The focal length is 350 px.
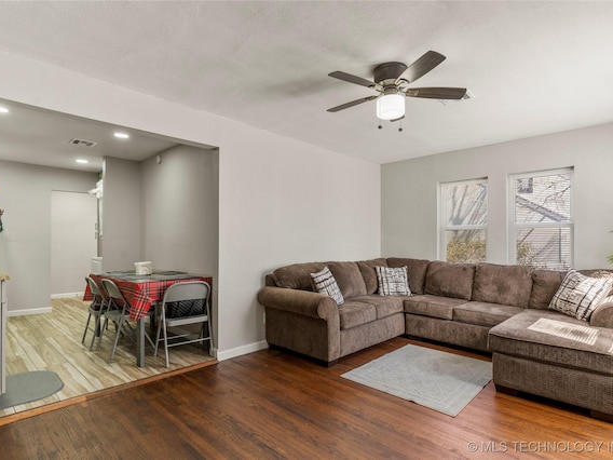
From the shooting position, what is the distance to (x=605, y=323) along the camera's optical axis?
292 centimetres

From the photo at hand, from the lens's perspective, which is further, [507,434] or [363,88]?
[363,88]

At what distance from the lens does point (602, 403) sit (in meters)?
2.32

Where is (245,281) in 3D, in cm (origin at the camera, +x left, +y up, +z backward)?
(67, -57, -393)

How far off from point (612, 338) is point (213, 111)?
3.96 meters

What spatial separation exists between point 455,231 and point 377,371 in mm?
2753

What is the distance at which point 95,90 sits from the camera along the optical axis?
9.39 ft

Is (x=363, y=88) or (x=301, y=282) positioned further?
(x=301, y=282)

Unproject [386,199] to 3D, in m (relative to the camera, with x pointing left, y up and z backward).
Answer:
(-1.35, 0.51, -5.82)

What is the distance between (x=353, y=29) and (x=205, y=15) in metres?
0.86

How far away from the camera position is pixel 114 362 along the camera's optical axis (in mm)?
3582

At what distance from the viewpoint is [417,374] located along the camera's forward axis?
10.4ft

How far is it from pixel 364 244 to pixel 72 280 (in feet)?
19.4

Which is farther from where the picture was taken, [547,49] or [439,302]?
[439,302]

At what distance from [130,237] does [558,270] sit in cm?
607

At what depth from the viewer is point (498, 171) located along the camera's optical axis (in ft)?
15.0

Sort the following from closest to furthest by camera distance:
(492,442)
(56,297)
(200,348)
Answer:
(492,442)
(200,348)
(56,297)

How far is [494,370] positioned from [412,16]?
2666 mm

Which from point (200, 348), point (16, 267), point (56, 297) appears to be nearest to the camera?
point (200, 348)

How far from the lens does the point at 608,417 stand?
7.61ft

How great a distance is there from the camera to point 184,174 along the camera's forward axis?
4603 millimetres

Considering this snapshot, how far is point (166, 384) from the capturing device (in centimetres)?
305

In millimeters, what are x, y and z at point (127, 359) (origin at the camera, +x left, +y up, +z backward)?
(1833, -1328, -3686)
